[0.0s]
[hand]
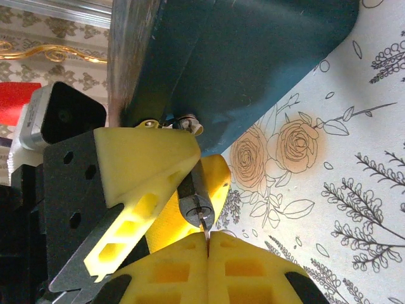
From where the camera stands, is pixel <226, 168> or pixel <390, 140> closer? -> pixel <390, 140>
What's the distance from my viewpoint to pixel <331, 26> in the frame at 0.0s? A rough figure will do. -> roughly 0.09m
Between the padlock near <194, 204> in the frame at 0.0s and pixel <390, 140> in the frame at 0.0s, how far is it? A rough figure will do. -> roughly 0.07m
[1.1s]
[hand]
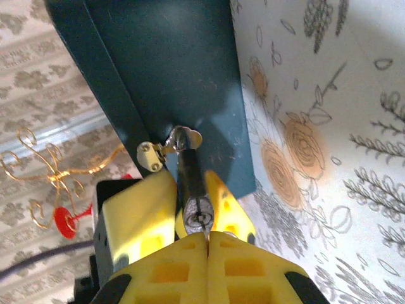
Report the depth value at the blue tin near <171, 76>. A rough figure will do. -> roughly 0.13m
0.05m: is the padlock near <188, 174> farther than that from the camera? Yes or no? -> yes
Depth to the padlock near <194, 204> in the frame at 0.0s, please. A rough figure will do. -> roughly 0.10m
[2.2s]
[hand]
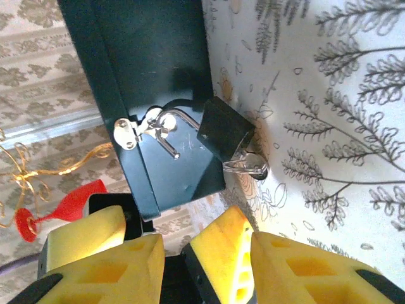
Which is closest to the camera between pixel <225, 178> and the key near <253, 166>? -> the key near <253, 166>
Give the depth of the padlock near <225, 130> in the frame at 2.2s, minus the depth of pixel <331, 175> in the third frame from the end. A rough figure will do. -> 0.03m
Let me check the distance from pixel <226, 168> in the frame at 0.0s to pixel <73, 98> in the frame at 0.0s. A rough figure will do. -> roughly 0.11m
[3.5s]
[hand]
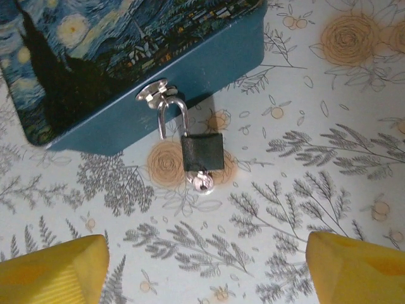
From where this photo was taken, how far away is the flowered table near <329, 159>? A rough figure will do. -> roughly 0.18m
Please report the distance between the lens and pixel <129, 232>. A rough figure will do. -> roughly 0.21m
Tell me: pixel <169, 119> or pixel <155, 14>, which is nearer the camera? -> pixel <155, 14>
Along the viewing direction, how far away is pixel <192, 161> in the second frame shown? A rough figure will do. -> roughly 0.11m
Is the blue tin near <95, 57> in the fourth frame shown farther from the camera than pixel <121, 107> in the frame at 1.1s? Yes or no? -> yes
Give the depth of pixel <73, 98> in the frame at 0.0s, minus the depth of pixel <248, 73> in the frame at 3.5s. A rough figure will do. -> -0.05m
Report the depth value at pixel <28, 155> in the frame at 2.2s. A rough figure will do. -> roughly 0.73m
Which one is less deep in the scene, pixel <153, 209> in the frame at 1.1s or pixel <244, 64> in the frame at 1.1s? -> pixel <153, 209> in the frame at 1.1s
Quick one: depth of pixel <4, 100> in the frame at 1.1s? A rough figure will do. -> roughly 0.58m
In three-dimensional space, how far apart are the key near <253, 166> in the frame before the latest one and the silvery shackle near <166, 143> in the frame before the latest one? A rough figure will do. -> roughly 0.06m
